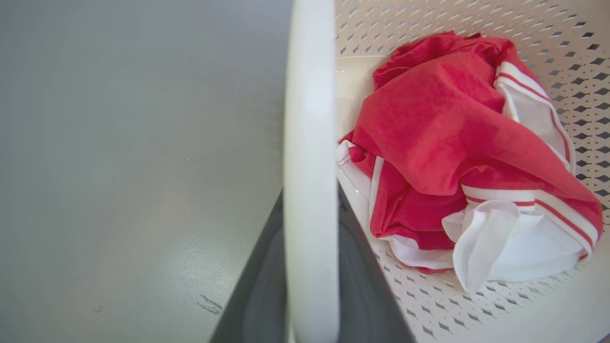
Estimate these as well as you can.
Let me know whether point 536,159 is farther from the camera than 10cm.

Yes.

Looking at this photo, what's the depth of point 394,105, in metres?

0.147

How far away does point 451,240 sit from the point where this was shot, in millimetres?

171

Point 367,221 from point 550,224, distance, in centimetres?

12.0

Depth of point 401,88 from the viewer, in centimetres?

14.7

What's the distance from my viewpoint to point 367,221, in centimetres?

18.4

